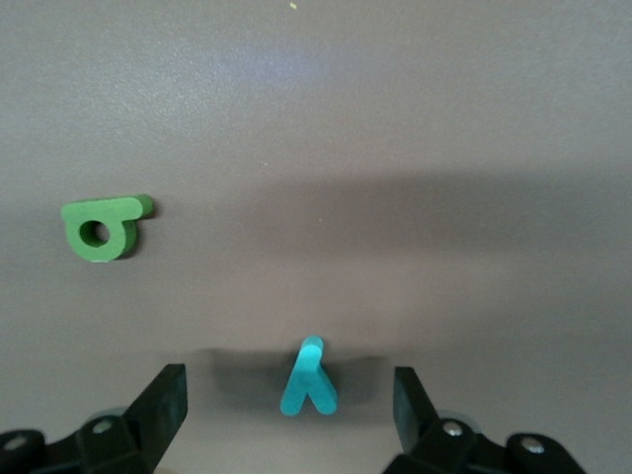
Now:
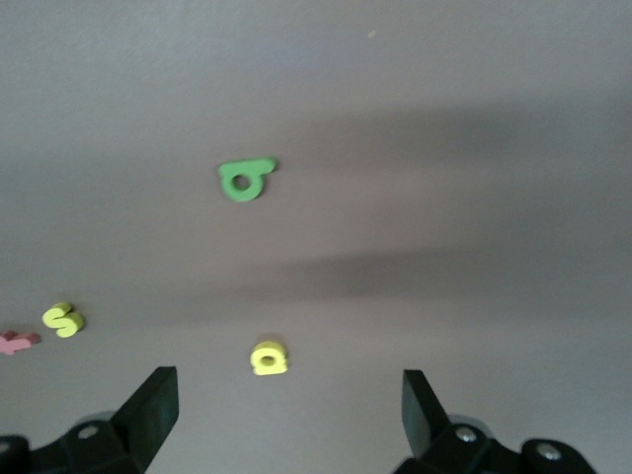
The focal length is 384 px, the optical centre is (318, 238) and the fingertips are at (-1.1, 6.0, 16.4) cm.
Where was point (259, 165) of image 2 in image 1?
[121, 206]
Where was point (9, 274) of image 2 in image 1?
out of view
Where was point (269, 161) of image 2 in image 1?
[136, 201]
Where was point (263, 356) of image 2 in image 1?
out of view
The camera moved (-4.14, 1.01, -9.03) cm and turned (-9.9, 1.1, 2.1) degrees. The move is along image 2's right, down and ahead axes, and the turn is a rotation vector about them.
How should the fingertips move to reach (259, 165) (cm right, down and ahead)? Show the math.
Match in image 1: (121, 206)
Lens distortion: small
Without the rotation = (121, 206) rotated by (9.9, -1.1, -2.1) degrees = (103, 145)
Shift in x = 103 - 259 = -156 px
Pixels from centre = 103 - 318 = -215 px
Depth = (focal length × move right - pixels from centre × move ahead) / shift = (384 × (-4.14) - (-215) × (-9.03)) / (-156) = (-1589.76 - 1941.45) / (-156) = -3531.21 / (-156) = 22.6 cm
Right of the camera = (x - centre x) × depth / focal length = (259 - 318) × 22.6 / 384 = -3.5 cm
Down from the camera = (y - centre y) × depth / focal length = (165 - 238) × 22.6 / 384 = -4.3 cm
Offset = (right, down, depth) - fingertips = (-3.5, -4.3, 22.6) - (-1.1, 6.0, 16.4) = (-2.4, -10.3, 6.2) cm
Between the fingers? no
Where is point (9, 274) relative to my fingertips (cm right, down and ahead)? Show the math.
Match in image 1: out of view, so can't triangulate
Depth ≈ 26.8 cm
Right of the camera ≈ -21.9 cm
Down from the camera ≈ 2.5 cm
Offset = (right, down, depth) - fingertips = (-21.9, 2.5, 26.8) - (-1.1, 6.0, 16.4) = (-20.8, -3.5, 10.4) cm
Between the fingers? no
